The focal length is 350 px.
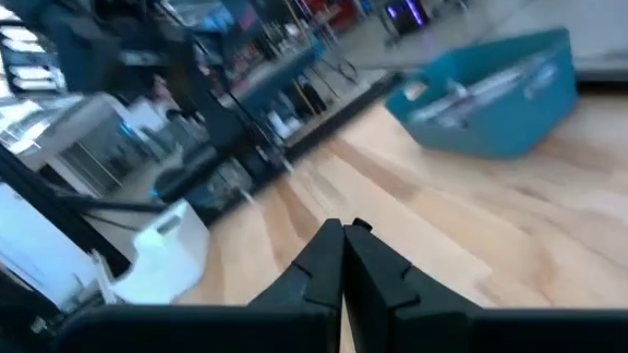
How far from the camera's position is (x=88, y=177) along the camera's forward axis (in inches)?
154.76

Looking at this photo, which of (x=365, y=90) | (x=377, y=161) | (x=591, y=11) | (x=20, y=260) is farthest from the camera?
(x=20, y=260)

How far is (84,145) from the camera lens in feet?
12.600

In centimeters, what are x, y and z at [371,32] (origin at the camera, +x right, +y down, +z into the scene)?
(59.8, -151.4, 369.6)

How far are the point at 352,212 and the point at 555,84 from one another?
266mm

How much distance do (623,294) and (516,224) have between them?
94mm

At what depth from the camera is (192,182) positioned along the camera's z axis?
3.599ft

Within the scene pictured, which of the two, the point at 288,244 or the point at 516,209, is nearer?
the point at 516,209

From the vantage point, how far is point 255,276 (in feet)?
1.606

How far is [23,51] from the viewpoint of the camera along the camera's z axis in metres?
0.270

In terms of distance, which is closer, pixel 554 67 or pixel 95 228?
pixel 554 67

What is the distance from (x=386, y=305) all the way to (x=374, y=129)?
0.621 m

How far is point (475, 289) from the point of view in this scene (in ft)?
0.916

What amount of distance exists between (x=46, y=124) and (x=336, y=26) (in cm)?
325.0

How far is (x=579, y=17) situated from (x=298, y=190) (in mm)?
2686

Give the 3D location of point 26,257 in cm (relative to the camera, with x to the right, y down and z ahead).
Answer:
(-277.6, 78.5, 334.3)

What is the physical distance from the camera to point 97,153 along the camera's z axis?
3927mm

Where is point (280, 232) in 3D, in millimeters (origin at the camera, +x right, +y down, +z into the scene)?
(-52, 88, 551)

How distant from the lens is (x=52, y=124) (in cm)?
371.6

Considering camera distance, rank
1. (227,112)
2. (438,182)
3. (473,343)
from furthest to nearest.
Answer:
1. (227,112)
2. (438,182)
3. (473,343)

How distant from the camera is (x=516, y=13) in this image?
2902mm

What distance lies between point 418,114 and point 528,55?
0.483 ft

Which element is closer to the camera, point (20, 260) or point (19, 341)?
point (19, 341)
